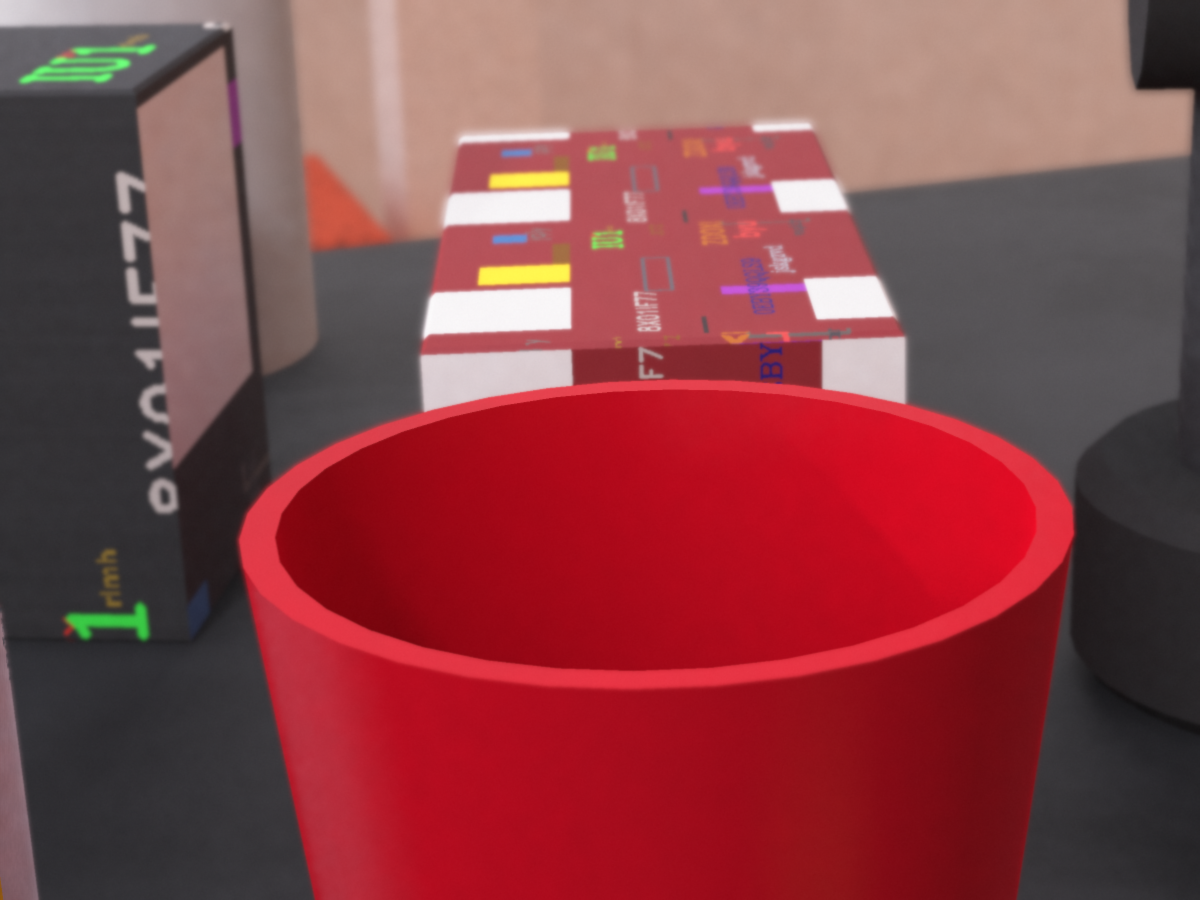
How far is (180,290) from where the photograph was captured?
40.5cm

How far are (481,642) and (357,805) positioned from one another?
0.157 feet

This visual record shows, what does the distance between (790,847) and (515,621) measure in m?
0.063

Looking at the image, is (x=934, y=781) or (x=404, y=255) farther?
(x=404, y=255)

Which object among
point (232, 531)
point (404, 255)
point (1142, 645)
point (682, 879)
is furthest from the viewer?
point (404, 255)

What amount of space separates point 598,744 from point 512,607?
0.205 feet

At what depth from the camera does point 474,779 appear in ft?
0.599

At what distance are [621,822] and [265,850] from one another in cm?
17.4

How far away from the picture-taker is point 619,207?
38.9 centimetres

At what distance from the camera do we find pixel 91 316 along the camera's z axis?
39.5cm

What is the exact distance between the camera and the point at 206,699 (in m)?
0.393

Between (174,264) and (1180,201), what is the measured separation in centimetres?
34.8

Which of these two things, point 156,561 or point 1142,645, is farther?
point 156,561

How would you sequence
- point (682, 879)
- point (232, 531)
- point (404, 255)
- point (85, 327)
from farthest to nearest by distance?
point (404, 255)
point (232, 531)
point (85, 327)
point (682, 879)

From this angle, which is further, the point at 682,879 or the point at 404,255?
the point at 404,255

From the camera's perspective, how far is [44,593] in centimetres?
41.3

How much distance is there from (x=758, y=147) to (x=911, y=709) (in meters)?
0.253

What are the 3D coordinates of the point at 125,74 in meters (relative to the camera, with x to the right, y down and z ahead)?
(-0.076, -0.060, 0.393)

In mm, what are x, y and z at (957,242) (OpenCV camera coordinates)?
(92, -53, 633)

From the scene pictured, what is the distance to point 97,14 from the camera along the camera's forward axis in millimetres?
509

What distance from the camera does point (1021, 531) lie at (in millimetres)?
211

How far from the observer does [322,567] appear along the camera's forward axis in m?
0.220

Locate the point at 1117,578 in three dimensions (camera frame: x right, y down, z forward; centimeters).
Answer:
(7.8, 1.9, 37.0)
